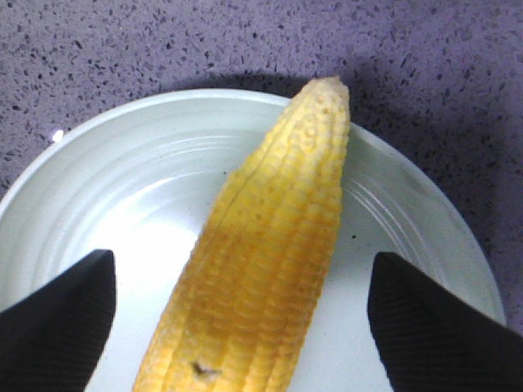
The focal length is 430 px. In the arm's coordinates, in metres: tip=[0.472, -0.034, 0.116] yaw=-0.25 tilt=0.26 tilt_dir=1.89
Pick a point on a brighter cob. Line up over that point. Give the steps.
Brighter cob: at (228, 338)
Going straight down, the gripper lands at: (249, 280)
Gap right in the image ≈ -0.006 m
Gap up in the image ≈ -0.017 m
Image right, in the arm's axes = (cos(yaw), sin(yaw)) = (cos(-0.25), sin(-0.25)) = (0.969, -0.247)
Image up, in the arm's axes = (-sin(yaw), cos(yaw)) = (0.247, 0.969)
Move = gap right × image right + gap up × image up = -0.006 × (0.969, -0.247) + (-0.017) × (0.247, 0.969) = (-0.010, -0.015) m
Goal = tip + move = (0.472, -0.034) + (-0.010, -0.015) = (0.462, -0.049) m
Distance to move = √((-0.010)² + (-0.015)²) = 0.018 m
Lined up already (within 0.02 m)? 0.018 < 0.02, so yes
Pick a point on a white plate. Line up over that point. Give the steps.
White plate: at (129, 184)
Going straight down, the gripper lands at: (249, 280)
Gap right in the image ≈ -0.054 m
Gap up in the image ≈ 0.018 m
Image right, in the arm's axes = (cos(yaw), sin(yaw)) = (cos(-0.25), sin(-0.25)) = (0.969, -0.247)
Image up, in the arm's axes = (-sin(yaw), cos(yaw)) = (0.247, 0.969)
Move = gap right × image right + gap up × image up = -0.054 × (0.969, -0.247) + 0.018 × (0.247, 0.969) = (-0.048, 0.031) m
Goal = tip + move = (0.472, -0.034) + (-0.048, 0.031) = (0.424, -0.003) m
Distance to move = √((-0.048)² + 0.031²) = 0.057 m
Lined up already (within 0.02 m)? 0.057 ≥ 0.02, so no
